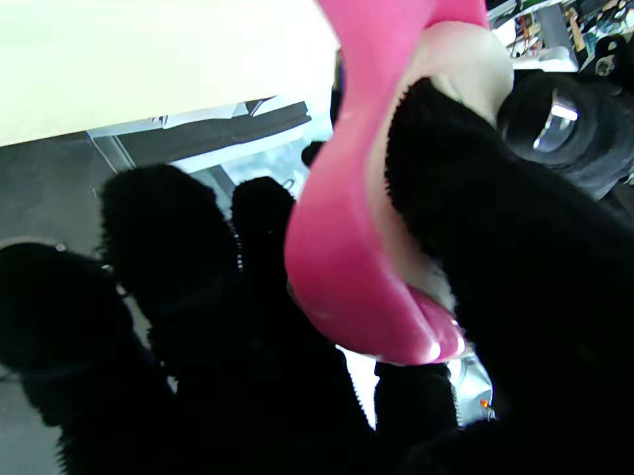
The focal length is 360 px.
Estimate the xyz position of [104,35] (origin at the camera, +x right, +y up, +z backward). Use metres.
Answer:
(-0.157, 0.151, -0.278)

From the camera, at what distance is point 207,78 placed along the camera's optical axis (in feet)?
1.509

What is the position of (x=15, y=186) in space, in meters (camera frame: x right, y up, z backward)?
(-0.341, 0.058, -0.425)

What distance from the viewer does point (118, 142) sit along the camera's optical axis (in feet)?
1.785

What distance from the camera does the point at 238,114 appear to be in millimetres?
768

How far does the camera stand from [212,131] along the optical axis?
0.696 meters

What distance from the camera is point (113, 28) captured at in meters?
0.276

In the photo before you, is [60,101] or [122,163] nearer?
[60,101]

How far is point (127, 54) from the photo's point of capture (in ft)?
1.045

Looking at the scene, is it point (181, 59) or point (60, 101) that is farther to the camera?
point (181, 59)

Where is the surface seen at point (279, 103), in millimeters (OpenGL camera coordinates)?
(-88, 316, -866)

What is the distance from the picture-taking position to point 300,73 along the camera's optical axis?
26.21 inches

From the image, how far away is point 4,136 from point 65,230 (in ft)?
0.420

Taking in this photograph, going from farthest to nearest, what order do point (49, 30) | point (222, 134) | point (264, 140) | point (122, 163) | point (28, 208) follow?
point (264, 140)
point (222, 134)
point (122, 163)
point (28, 208)
point (49, 30)

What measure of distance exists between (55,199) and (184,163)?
20.5 centimetres

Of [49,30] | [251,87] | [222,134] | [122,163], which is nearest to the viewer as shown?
[49,30]

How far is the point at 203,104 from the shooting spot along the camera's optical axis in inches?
21.94

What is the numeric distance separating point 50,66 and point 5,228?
218 millimetres

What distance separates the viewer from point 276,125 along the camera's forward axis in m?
0.848

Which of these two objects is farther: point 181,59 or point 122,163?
point 122,163

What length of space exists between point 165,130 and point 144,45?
316 millimetres

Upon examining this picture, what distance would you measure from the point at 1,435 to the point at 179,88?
400 millimetres

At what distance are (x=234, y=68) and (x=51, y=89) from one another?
0.221 m
